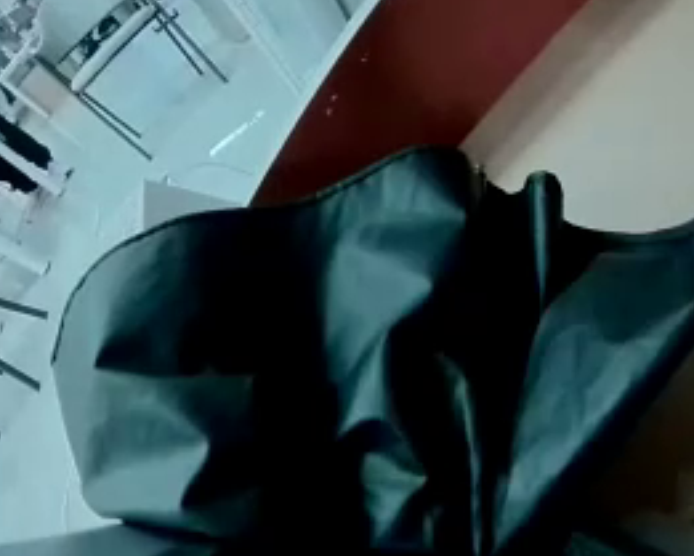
The estimated depth of the spot at pixel (647, 142) from the camera is 15 centimeters.
Seen from the camera, the spot at pixel (293, 99) lies at a depth of 130 centimeters.
Between the spot at pixel (158, 81) and the spot at pixel (626, 102), the one that comes first in depth is the spot at pixel (626, 102).
Between the spot at pixel (70, 235) and the spot at pixel (580, 65), the more distant from the lens is the spot at pixel (70, 235).
The distance separating the spot at pixel (293, 99) and the spot at pixel (580, 65) is roughly 126 centimeters.
The depth of the spot at pixel (136, 62) is 283 centimeters.
